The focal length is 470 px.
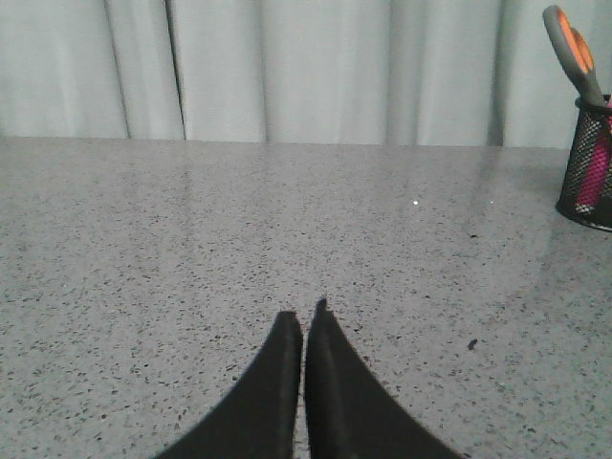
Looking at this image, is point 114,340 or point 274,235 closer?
point 114,340

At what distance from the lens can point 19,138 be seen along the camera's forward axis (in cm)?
61.7

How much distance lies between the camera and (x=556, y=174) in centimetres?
51.9

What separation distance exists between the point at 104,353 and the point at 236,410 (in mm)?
200

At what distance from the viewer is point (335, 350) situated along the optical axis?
9.1 centimetres

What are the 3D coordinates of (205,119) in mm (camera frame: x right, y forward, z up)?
(-131, 609, 118)

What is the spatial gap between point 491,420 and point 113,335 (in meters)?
0.192

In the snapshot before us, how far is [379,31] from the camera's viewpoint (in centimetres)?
56.6

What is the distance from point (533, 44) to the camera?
1.906 feet

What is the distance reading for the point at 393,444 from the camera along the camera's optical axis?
2.51 inches

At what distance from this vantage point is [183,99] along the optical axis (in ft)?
1.979

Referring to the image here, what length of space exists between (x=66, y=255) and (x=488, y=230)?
32.1cm

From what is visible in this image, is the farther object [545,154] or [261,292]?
[545,154]

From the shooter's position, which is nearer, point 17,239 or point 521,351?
point 521,351

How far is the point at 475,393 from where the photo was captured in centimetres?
22.3

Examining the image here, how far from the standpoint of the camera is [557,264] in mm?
336

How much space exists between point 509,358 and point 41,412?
0.223m

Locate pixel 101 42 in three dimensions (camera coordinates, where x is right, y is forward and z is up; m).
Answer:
(-0.247, 0.575, 0.203)

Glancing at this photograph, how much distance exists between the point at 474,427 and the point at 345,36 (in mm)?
467

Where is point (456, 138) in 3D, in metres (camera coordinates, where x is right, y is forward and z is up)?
(0.198, 0.625, 0.096)

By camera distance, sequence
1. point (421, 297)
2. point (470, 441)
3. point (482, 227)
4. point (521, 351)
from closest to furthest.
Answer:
1. point (470, 441)
2. point (521, 351)
3. point (421, 297)
4. point (482, 227)

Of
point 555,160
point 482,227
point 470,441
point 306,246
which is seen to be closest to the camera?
point 470,441

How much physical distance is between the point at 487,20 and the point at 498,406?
499mm
